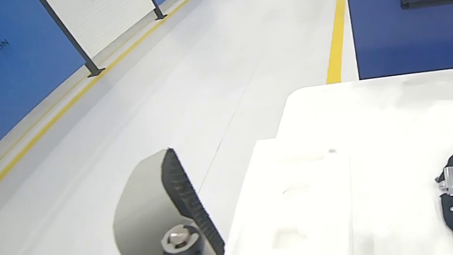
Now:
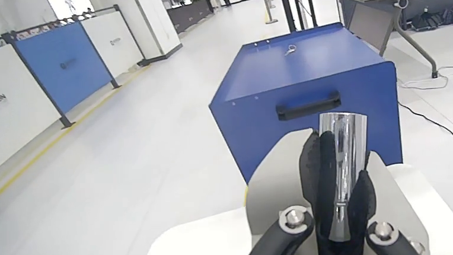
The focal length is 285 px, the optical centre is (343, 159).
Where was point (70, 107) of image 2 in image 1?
out of view
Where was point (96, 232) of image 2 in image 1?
[198, 108]
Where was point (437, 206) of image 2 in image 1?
out of view
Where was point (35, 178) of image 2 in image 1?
[138, 60]
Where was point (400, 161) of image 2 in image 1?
out of view
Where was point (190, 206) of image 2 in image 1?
[276, 98]
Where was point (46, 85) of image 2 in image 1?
out of view
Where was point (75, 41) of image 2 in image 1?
out of view
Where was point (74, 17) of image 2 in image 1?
out of view
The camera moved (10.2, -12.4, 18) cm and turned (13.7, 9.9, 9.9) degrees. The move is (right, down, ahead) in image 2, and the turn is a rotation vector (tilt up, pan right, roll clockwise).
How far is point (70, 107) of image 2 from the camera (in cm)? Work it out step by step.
Same point in image 1: out of view, so can't triangulate
Depth ≈ 341.7 cm
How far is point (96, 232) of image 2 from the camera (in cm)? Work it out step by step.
Same point in image 1: (198, 108)
Lens distortion: too large to triangulate
Depth ≈ 160.7 cm
